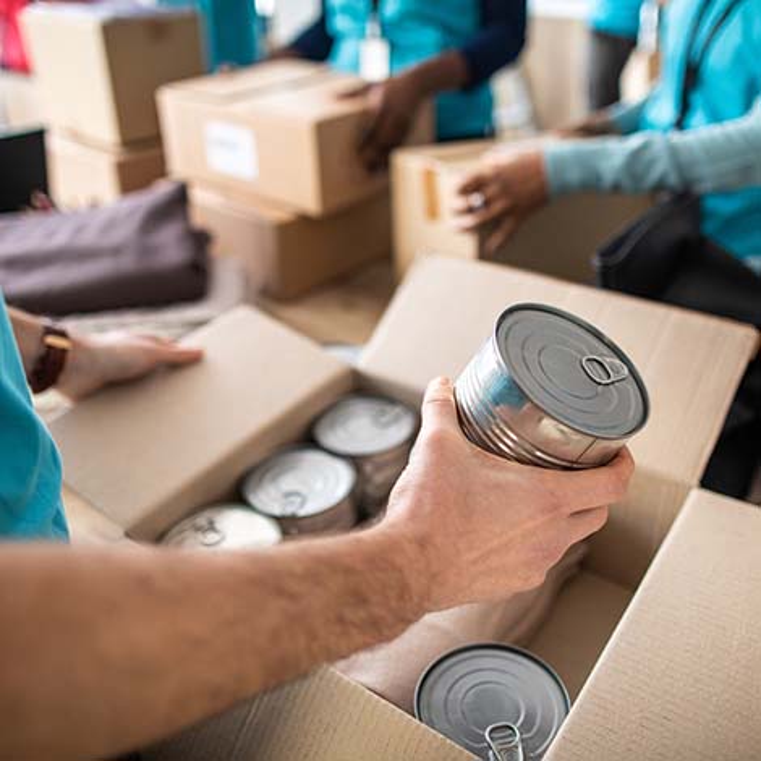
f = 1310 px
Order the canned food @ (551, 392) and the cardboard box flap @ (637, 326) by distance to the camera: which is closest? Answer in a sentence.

The canned food is closer to the camera.

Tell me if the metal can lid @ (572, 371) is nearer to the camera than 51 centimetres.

Nope.

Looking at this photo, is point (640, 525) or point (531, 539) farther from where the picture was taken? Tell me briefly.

Point (640, 525), by depth.

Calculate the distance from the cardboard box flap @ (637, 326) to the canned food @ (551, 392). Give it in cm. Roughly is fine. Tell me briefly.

Close to 23 centimetres.

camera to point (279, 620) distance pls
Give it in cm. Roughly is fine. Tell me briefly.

About 55 centimetres.

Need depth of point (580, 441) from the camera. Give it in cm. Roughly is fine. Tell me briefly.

Approximately 65 centimetres.

